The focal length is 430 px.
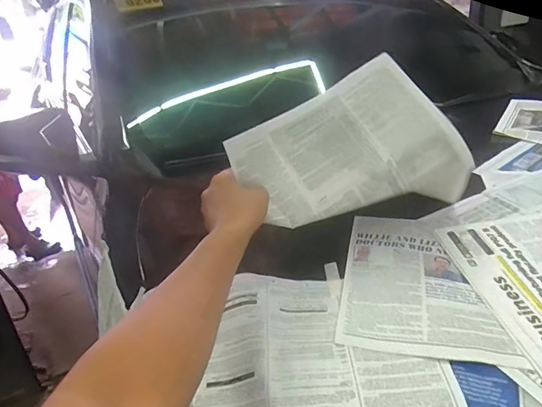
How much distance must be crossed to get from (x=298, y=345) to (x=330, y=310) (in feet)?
0.25

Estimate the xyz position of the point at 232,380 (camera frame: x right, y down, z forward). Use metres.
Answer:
(-0.046, 0.210, 0.507)

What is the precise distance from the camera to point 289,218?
2.021ft

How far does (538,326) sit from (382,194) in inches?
9.78

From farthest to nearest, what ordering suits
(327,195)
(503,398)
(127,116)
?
(127,116), (327,195), (503,398)

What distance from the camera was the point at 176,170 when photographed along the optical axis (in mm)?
979

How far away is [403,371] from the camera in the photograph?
483 millimetres

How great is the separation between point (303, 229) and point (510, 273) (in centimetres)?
32.1

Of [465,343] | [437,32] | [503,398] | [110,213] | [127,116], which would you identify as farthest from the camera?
[437,32]

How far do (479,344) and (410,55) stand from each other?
1910 millimetres

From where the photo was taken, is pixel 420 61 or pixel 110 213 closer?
pixel 110 213

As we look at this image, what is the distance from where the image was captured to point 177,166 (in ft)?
3.18

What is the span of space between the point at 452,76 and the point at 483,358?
1805 millimetres

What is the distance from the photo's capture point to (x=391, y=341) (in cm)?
51.6

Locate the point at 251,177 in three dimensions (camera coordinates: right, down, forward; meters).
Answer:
(-0.029, -0.038, 0.616)

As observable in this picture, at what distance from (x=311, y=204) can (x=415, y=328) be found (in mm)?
212

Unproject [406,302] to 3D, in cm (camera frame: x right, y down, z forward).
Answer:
(17.7, 13.0, 56.0)

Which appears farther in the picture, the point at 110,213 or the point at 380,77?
the point at 110,213

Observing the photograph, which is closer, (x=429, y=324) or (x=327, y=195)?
(x=429, y=324)

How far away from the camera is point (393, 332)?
525 millimetres

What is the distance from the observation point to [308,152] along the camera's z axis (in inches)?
25.44

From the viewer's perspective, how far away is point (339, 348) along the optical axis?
0.52m

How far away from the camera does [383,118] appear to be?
0.63m
